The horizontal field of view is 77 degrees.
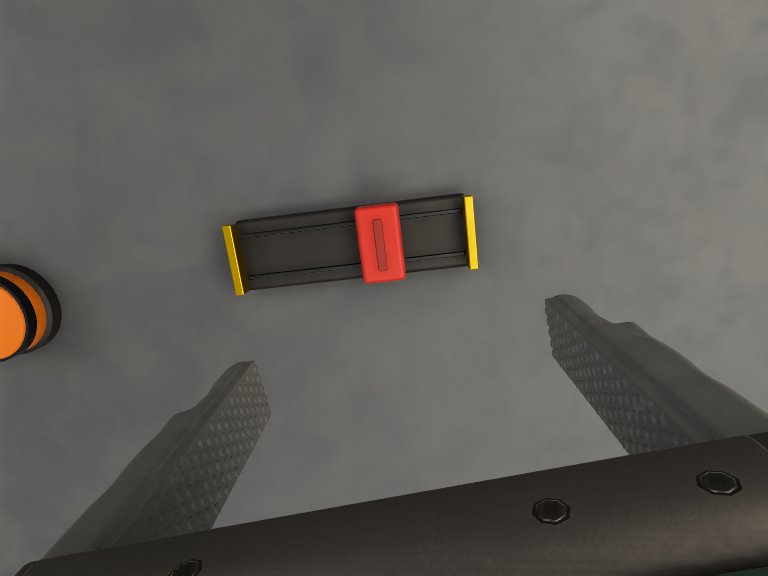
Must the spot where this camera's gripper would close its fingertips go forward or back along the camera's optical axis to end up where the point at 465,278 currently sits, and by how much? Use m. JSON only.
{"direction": "forward", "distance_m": 0.161}

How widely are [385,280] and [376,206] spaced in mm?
48

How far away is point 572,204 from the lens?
329mm

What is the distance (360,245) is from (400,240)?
0.085ft

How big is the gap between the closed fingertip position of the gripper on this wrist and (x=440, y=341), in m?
0.18

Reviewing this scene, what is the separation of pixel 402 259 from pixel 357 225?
3.6 cm

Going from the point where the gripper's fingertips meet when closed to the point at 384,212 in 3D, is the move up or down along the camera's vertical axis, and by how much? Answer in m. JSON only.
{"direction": "up", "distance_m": 0.075}

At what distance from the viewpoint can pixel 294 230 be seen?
32.6 centimetres

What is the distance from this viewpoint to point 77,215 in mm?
345

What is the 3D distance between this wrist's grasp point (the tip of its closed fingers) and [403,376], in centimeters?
18.6

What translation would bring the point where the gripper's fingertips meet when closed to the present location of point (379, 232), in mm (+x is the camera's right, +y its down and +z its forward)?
(-10, -62, 123)

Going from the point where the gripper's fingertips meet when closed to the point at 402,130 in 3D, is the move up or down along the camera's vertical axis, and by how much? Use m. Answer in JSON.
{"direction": "up", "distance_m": 0.132}

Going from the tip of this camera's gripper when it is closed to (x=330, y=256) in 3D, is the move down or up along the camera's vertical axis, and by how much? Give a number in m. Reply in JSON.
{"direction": "up", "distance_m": 0.049}

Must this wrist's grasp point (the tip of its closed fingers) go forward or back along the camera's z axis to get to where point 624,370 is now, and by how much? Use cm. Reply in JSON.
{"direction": "back", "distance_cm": 7.0}

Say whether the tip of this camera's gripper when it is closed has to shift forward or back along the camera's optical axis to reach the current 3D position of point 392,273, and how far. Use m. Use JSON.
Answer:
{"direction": "forward", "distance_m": 0.131}

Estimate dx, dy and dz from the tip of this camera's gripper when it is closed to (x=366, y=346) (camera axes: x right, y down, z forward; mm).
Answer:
(-20, 17, 177)

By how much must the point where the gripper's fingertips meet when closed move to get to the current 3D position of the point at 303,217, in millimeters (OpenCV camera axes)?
(-61, -75, 143)

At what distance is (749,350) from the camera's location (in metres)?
0.35

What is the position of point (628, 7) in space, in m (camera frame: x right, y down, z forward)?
(0.151, -0.173, 0.298)

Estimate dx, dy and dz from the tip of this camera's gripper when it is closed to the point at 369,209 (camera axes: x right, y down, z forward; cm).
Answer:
(-1.6, -7.7, 12.2)
